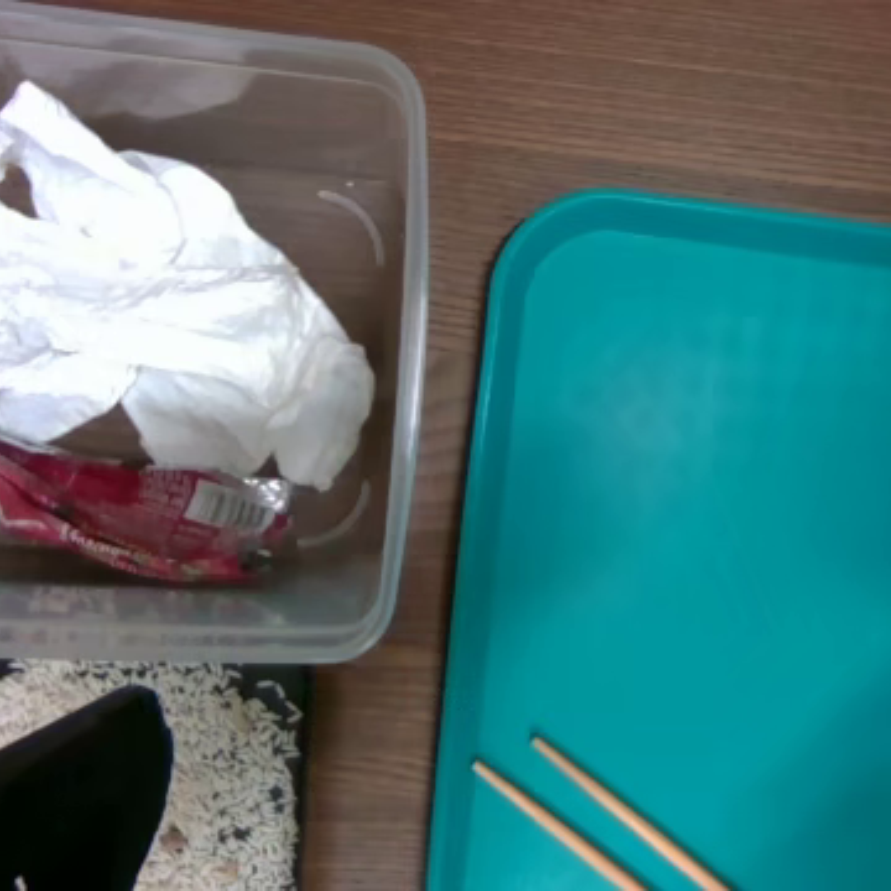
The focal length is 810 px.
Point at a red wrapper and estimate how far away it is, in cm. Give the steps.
Pixel: (172, 523)
Opposite edges: (98, 561), (115, 463)
Size in pixels = √((115 − 98)² + (561 − 463)²) = 99 px
True size ≈ 3.8 cm
Depth = focal length × true size ÷ size in pixels = 810 × 3.8 ÷ 99 = 31.1 cm
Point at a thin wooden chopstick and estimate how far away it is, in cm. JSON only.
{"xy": [572, 770], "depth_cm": 34.5}
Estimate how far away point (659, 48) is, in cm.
34.3
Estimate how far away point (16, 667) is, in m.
0.319
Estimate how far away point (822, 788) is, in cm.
35.7
